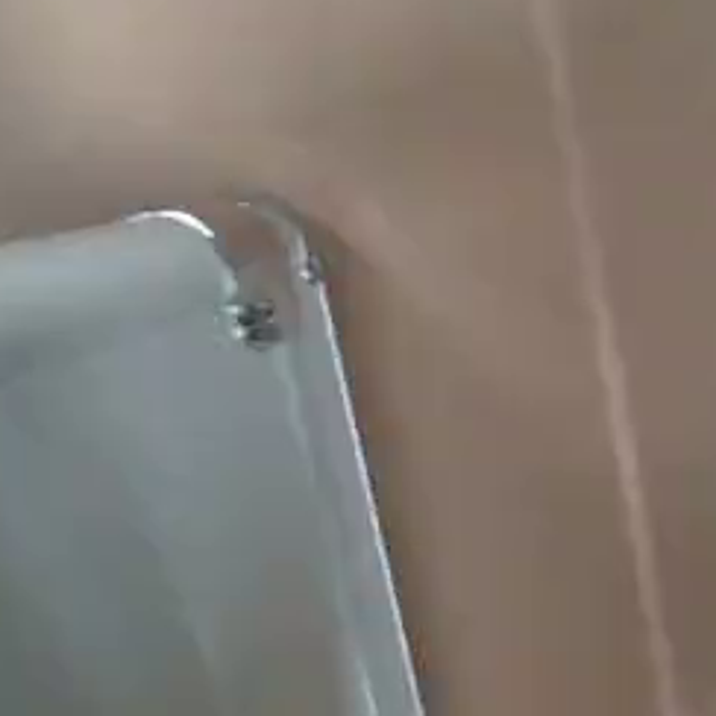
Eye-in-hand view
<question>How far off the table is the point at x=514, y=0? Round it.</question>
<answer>It's 0.00 metres up.</answer>
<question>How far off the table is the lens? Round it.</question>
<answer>It's 0.31 metres up.</answer>
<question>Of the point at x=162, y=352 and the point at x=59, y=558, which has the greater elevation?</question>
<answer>The point at x=59, y=558 is higher.</answer>
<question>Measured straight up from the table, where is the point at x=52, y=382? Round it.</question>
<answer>Its height is 0.16 metres.</answer>
